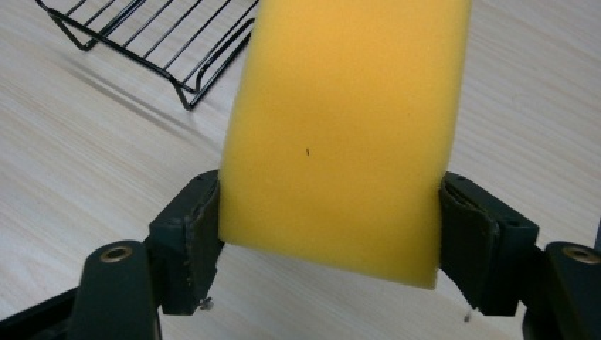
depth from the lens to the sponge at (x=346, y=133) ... 0.09 metres
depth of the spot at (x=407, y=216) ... 0.09 metres
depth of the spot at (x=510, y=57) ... 0.30 metres
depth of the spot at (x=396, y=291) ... 0.21 metres
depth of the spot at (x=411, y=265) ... 0.09 metres
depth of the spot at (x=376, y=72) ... 0.09 metres
